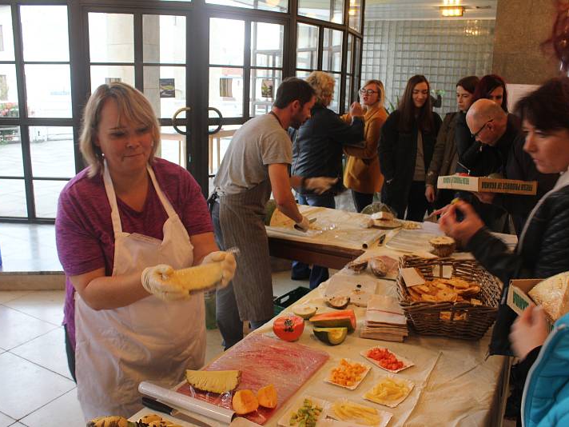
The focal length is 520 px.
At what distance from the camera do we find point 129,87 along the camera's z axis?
1620mm

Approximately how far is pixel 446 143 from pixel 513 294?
2.79 meters

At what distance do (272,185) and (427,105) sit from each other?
1876mm

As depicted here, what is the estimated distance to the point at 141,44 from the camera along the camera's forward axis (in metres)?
4.75

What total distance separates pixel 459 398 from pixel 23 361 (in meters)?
2.74

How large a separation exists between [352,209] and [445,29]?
577 cm

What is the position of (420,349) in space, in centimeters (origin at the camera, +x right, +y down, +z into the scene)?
(45, 45, 173)

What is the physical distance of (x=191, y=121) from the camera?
16.2 ft

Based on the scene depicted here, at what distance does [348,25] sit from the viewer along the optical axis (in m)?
6.03

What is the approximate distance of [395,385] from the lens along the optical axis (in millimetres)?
1488

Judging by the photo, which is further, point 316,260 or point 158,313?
point 316,260

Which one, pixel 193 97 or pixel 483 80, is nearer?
pixel 483 80

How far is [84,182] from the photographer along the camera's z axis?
1591 millimetres

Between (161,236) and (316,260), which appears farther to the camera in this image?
(316,260)

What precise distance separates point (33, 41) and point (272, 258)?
3.09 m

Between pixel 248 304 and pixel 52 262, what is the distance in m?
2.27

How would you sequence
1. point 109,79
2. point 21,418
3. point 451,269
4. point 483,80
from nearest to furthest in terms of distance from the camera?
point 451,269
point 21,418
point 483,80
point 109,79

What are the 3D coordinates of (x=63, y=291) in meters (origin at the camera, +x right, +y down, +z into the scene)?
(-1.84, 0.65, 4.26)

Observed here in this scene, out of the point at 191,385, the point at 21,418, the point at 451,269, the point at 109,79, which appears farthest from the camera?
the point at 109,79

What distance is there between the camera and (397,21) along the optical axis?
10.4m

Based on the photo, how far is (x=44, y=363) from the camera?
315 centimetres

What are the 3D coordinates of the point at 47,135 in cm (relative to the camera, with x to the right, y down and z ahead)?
(-235, -77, 506)

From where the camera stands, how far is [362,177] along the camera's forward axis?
4.53 meters
